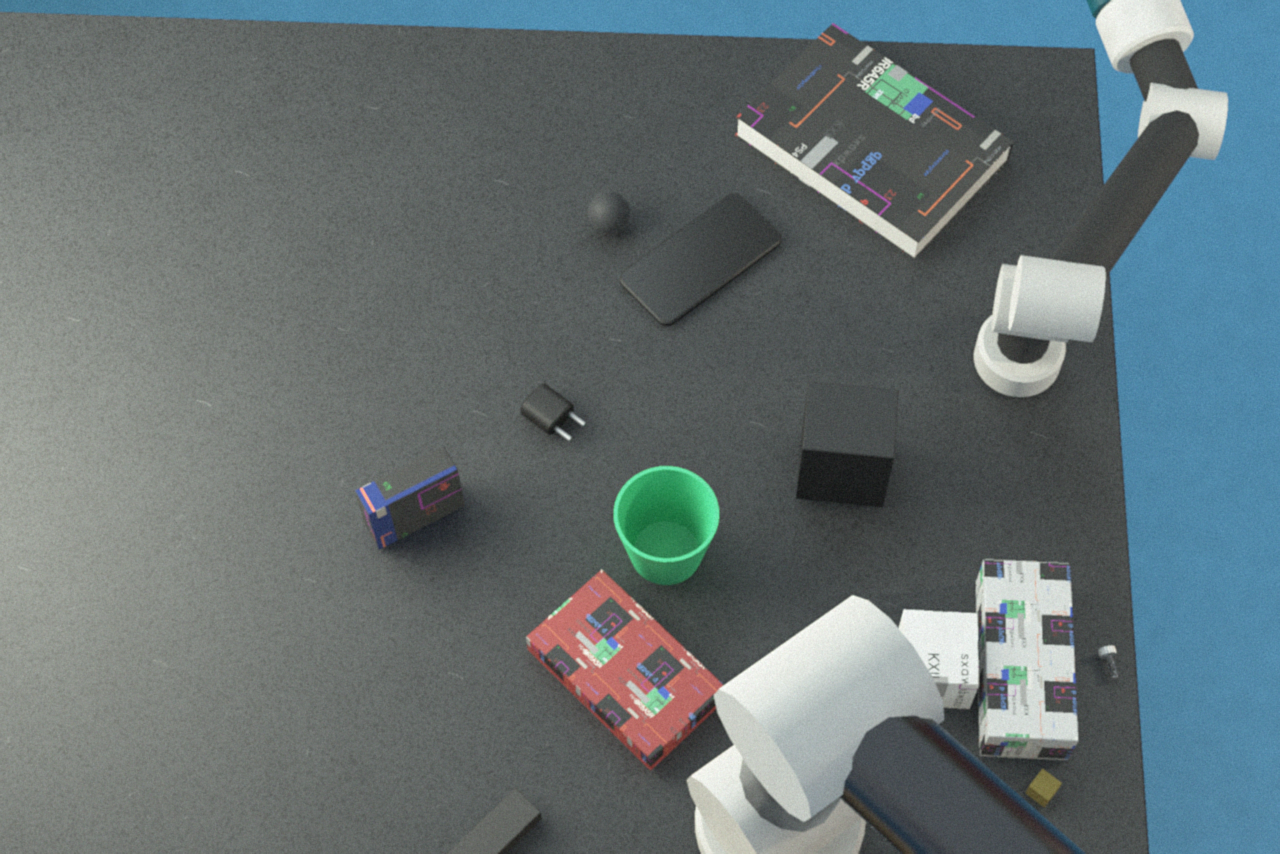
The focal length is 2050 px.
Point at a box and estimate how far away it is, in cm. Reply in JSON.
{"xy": [625, 669], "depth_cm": 169.3}
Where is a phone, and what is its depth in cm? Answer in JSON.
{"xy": [700, 259], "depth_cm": 190.1}
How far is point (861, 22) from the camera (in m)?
2.89
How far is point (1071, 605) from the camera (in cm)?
169.5
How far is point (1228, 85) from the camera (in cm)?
283.2
